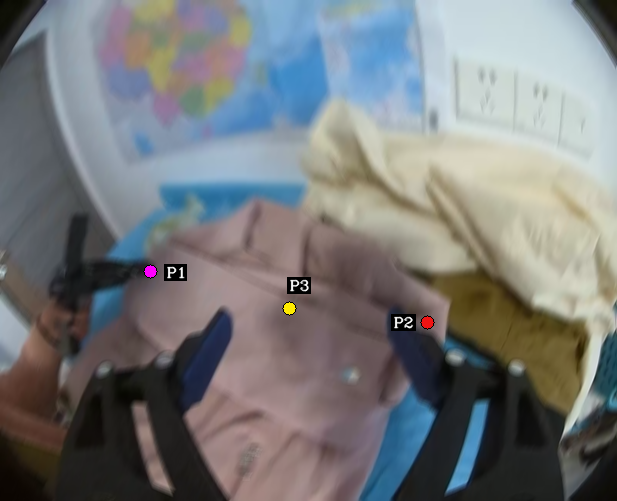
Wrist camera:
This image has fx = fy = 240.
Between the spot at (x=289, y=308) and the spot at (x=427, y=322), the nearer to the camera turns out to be the spot at (x=427, y=322).
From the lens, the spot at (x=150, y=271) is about 29.9 centimetres away.
